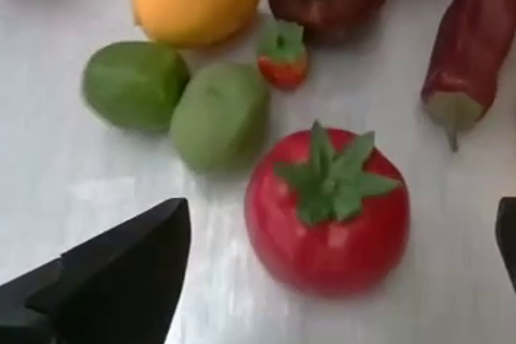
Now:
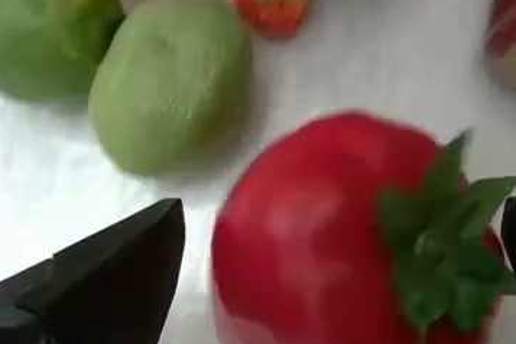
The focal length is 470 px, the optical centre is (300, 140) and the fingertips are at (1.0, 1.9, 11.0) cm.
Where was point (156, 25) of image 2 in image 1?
[210, 82]
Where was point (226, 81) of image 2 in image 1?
[254, 115]
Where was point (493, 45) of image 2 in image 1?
[424, 94]
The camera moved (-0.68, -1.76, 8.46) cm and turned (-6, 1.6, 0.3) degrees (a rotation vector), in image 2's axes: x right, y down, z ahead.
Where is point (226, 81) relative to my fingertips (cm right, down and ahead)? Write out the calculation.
Same point in image 1: (254, 115)
Lens distortion: small
Corrected for the turn = (254, 115) rotated by (6, -1.6, -0.3) degrees = (240, 65)
Shift in y = 65 - 81 = -16 px
Pixels from centre = 65 - 140 = -75 px
Depth = (focal length × move down - pixels from centre × move ahead) / shift = (470 × (-1.76) - (-75) × 8.46) / (-16) = (-827.2 - (-634.5)) / (-16) = -192.7 / (-16) = 12.0 cm
Right of the camera = (x - centre x) × depth / focal length = (226 - 300) × 12.0 / 470 = -1.9 cm
Down from the camera = (y - centre y) × depth / focal length = (81 - 140) × 12.0 / 470 = -1.5 cm
Offset = (right, down, depth) - fingertips = (-1.9, -1.5, 12.0) - (1.0, 1.9, 11.0) = (-2.9, -3.4, 1.0) cm
Between the fingers? no
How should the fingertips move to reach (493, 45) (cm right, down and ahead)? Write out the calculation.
Same point in image 1: (424, 94)
Lens distortion: small
Corrected for the turn = (424, 94) rotated by (6, -1.6, -0.3) degrees = (412, 43)
Shift in x = 412 - 493 = -81 px
Pixels from centre = 412 - 300 = 112 px
Depth = (focal length × move right - pixels from centre × move ahead) / shift = (470 × (-0.68) - 112 × 8.46) / (-81) = (-319.6 - 947.52) / (-81) = -1267.12 / (-81) = 15.6 cm
Right of the camera = (x - centre x) × depth / focal length = (493 - 300) × 15.6 / 470 = 6.4 cm
Down from the camera = (y - centre y) × depth / focal length = (45 - 140) × 15.6 / 470 = -3.2 cm
Offset = (right, down, depth) - fingertips = (6.4, -3.2, 15.6) - (1.0, 1.9, 11.0) = (5.4, -5.1, 4.6) cm
Between the fingers? no
